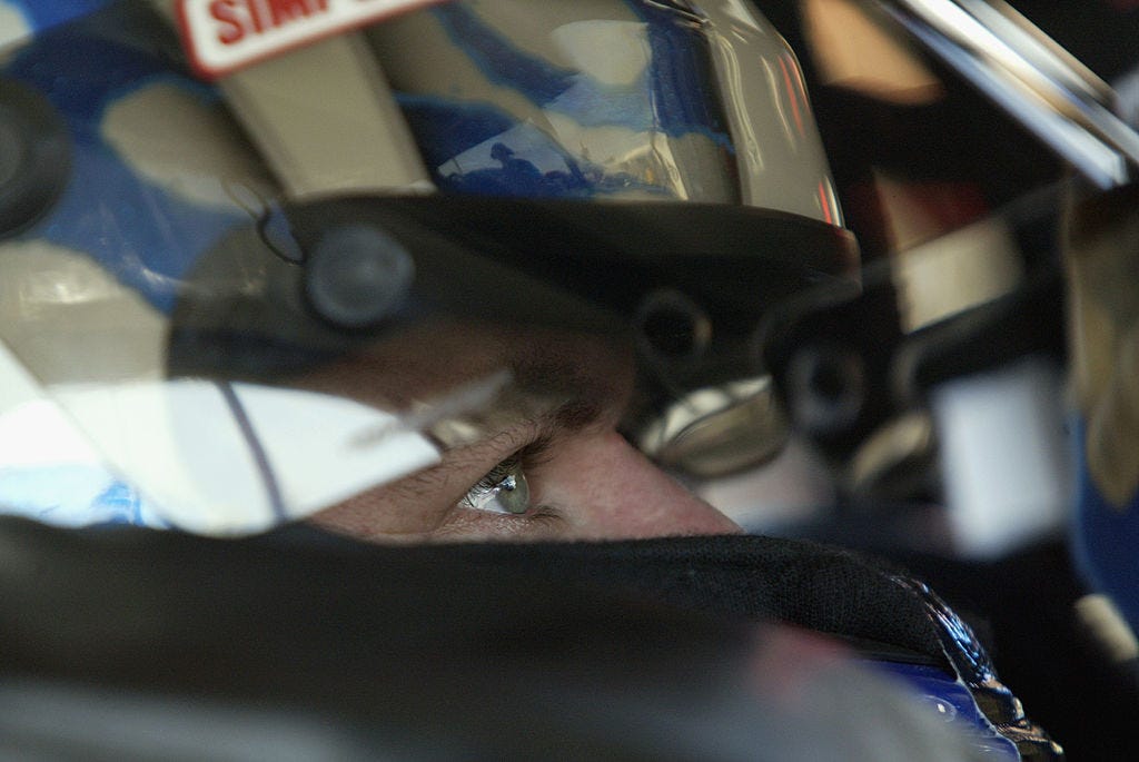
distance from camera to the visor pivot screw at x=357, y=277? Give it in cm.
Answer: 40.8 cm
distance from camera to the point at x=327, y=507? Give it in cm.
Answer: 39.8 cm
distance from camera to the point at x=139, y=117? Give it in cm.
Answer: 38.9 cm
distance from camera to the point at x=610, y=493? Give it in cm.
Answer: 47.4 cm
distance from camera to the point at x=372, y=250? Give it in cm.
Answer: 41.0 cm
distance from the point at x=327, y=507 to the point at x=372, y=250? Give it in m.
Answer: 0.057 m
